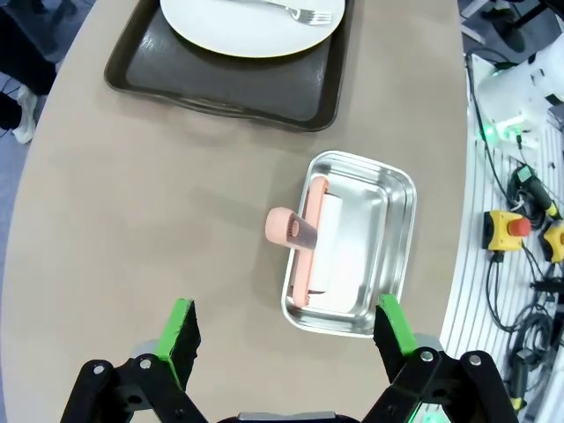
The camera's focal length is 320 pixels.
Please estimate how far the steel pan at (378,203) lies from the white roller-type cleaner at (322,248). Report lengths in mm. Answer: Approx. 111 millimeters.
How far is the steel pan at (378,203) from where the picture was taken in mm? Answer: Approx. 383 millimeters.
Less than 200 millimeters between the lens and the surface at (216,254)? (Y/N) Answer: N.
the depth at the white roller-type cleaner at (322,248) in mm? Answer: Approx. 320 millimeters.
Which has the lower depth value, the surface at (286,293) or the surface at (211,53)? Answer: The surface at (286,293).
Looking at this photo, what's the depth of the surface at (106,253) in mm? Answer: Approx. 327 millimeters.
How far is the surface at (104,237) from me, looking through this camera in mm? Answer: Approx. 328 millimeters.
